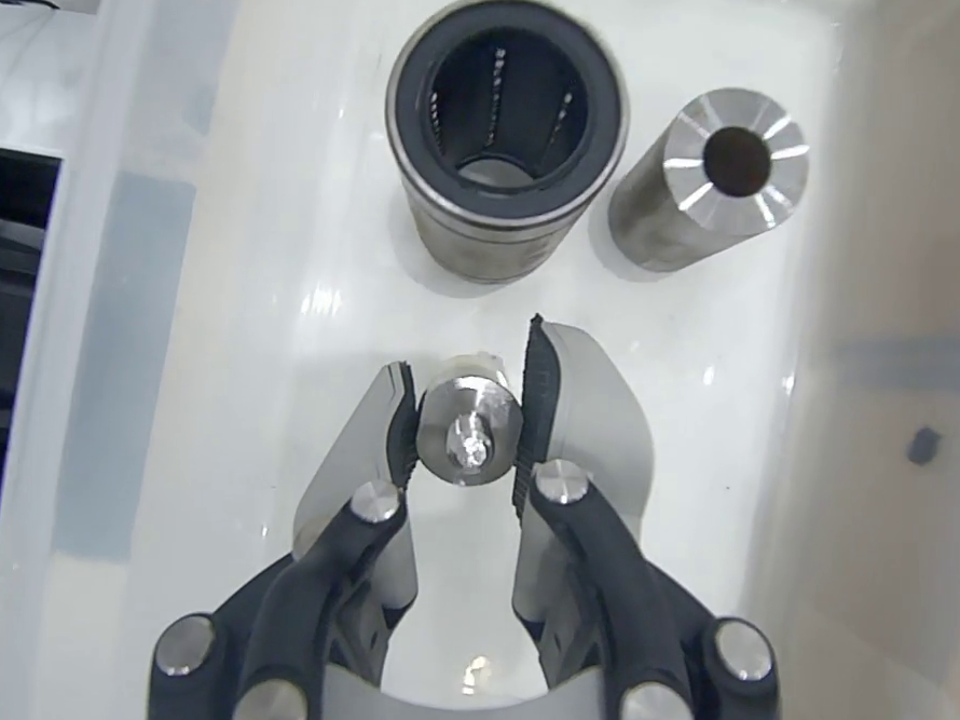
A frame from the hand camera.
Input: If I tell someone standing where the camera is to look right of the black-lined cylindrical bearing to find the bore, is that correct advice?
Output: Yes.
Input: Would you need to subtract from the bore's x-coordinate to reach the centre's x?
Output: Yes.
